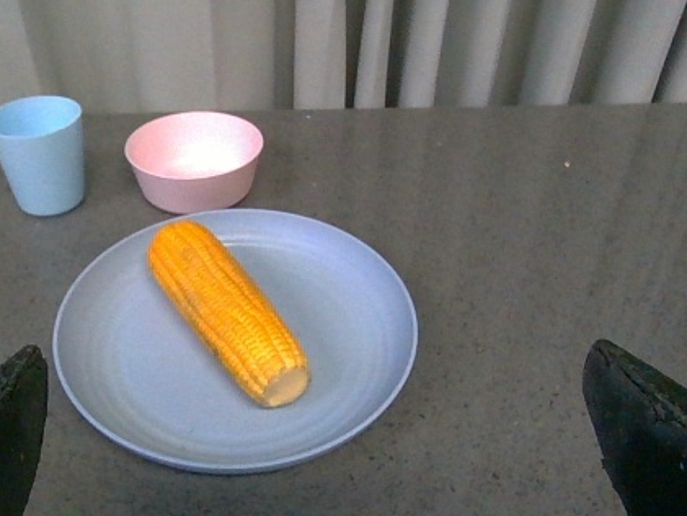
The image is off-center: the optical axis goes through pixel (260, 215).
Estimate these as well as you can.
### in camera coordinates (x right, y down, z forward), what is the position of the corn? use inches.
(-1.4, 1.6, 15.9)

